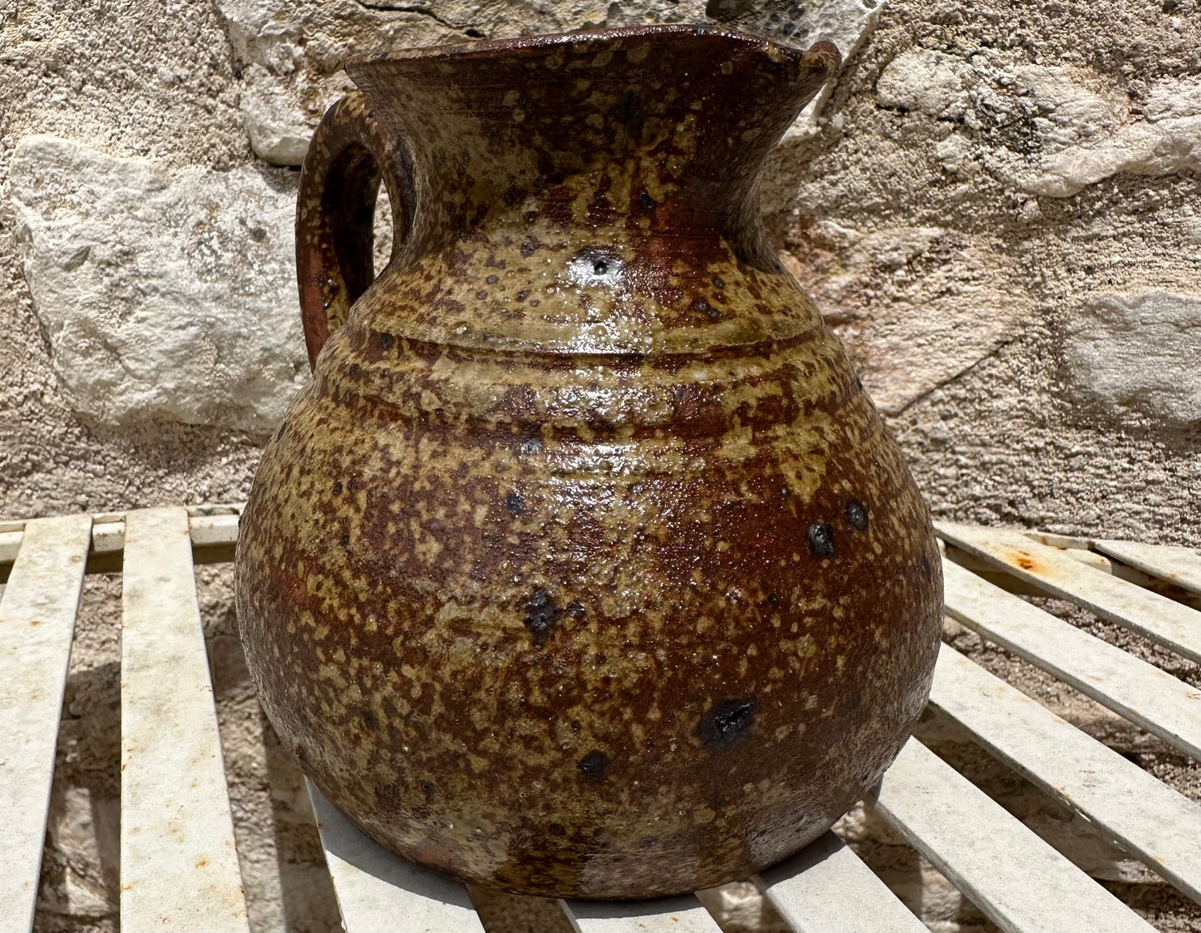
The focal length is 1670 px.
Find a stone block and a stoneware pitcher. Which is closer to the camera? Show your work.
Stone block: at (159, 285), depth: about 52.3 cm
Stoneware pitcher: at (579, 477), depth: about 33.8 cm
Comparison: 33.8 < 52.3
Answer: stoneware pitcher
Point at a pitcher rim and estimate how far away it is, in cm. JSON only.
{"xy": [601, 34], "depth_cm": 33.2}
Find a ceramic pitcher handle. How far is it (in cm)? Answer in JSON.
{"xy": [345, 214], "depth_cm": 42.6}
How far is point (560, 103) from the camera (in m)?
0.341
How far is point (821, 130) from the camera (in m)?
0.529
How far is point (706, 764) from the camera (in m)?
0.339
